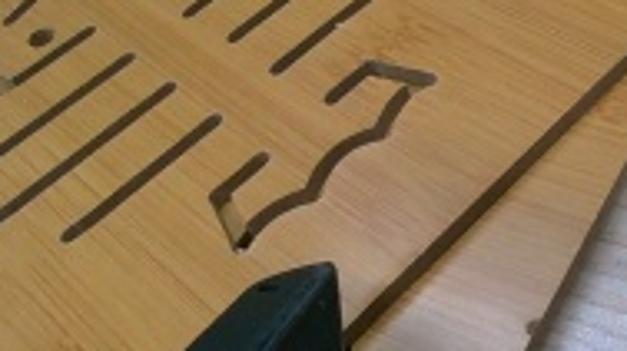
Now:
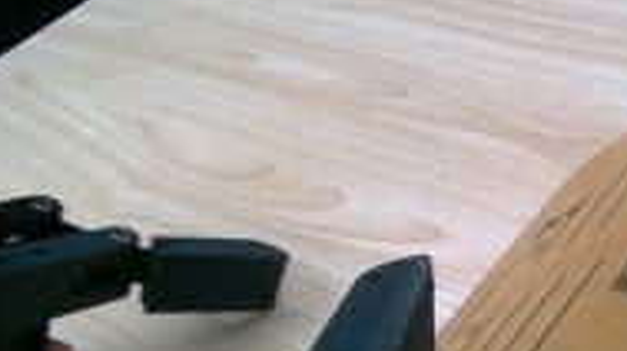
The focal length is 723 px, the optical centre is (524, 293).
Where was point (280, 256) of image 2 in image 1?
out of view
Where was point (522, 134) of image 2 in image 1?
out of view
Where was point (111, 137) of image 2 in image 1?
out of view
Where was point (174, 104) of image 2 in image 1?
out of view
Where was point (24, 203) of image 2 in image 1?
out of view
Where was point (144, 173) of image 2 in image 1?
out of view
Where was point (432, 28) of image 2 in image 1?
out of view
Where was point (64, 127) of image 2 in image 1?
out of view
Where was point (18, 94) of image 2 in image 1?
out of view
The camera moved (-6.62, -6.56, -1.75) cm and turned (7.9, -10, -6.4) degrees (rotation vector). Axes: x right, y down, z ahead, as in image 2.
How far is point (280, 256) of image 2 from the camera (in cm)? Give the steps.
In image 1: out of view, so can't triangulate
Depth by eye ~ 22.8 cm
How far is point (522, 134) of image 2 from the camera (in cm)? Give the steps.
In image 1: out of view, so can't triangulate
Depth by eye ~ 27.5 cm
